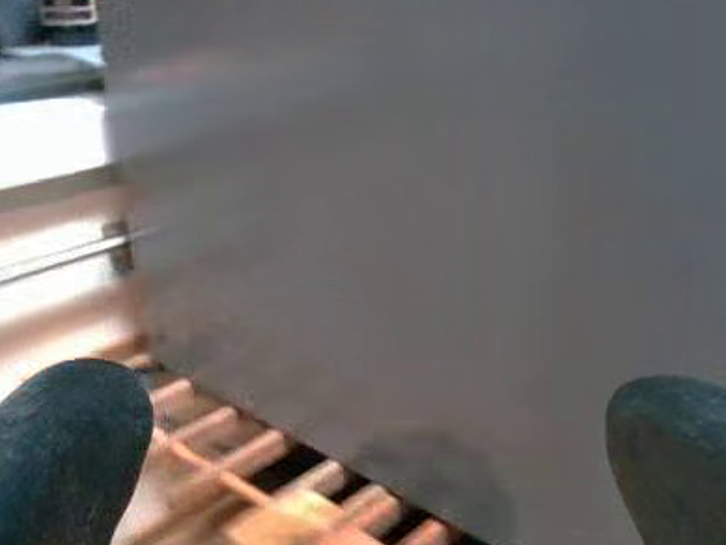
The picture puts the spot at (249,475) at a depth of 44 cm.
The spot at (0,320) has a depth from the camera of 47 cm.
The distance between the camera and the spot at (120,34) comes out to 45 cm.
The spot at (206,389) lies at roughly 49 cm from the camera.
The spot at (249,475) lies at a distance from the spot at (58,0) of about 58 cm.
From the viewpoint of this photo, the spot at (247,394) is 47 cm away.
The distance from the spot at (38,452) to the spot at (120,34) is 43 cm.
The spot at (38,452) has a depth from the camera of 7 cm.
